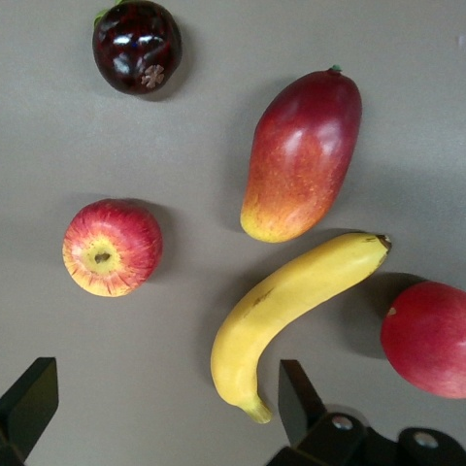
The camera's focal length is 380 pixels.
Operator: To put the banana dead centre, is aiming the camera a bit more to the right the correct fix?
Robot: Yes.
Operator: The banana sits toward which compass direction, west or east, if this photo was taken with the camera level and looking north?
Robot: East.
